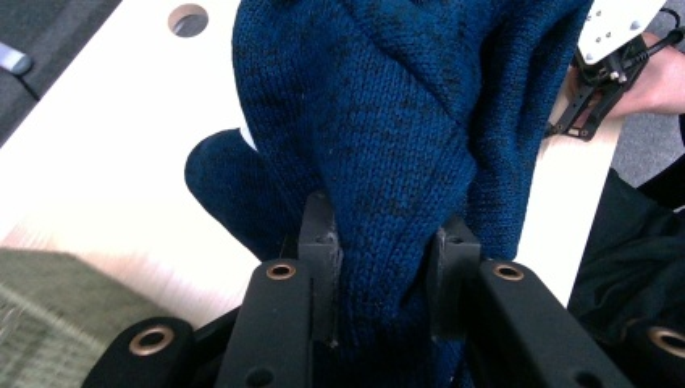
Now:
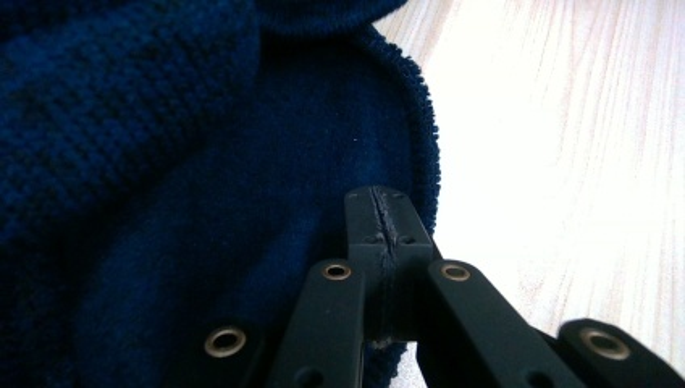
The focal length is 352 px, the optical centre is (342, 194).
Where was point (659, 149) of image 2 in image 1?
[571, 219]
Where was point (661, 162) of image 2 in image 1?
[571, 225]
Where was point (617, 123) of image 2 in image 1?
[554, 208]
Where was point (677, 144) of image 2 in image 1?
[580, 217]
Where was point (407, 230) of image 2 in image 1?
on the gripper
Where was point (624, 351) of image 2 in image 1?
on the gripper
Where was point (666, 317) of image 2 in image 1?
[560, 284]
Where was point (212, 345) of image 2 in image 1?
on the gripper
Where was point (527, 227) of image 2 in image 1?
hidden
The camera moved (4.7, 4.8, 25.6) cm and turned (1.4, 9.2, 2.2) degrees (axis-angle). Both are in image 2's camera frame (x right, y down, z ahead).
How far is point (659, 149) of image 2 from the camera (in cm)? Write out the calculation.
Same point in image 1: (571, 219)
Lens distortion: small
Corrected for the turn = (571, 219) rotated by (-1.4, -9.2, -2.2) degrees = (499, 218)
Shift in x = 499 - 659 = -160 px
Pixels from centre = 499 - 342 = 157 px
Depth = (focal length * move right - pixels from centre * move ahead) / shift = (352 * 4.7 - 157 * 25.6) / (-160) = (1654.4 - 4019.2) / (-160) = -2364.8 / (-160) = 14.8 cm
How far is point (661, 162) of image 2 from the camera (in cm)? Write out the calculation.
Same point in image 1: (571, 225)
Lens distortion: small
Corrected for the turn = (571, 225) rotated by (-1.4, -9.2, -2.2) degrees = (499, 224)
Shift in x = 499 - 661 = -162 px
Pixels from centre = 499 - 342 = 157 px
Depth = (focal length * move right - pixels from centre * move ahead) / shift = (352 * 4.7 - 157 * 25.6) / (-162) = (1654.4 - 4019.2) / (-162) = -2364.8 / (-162) = 14.6 cm
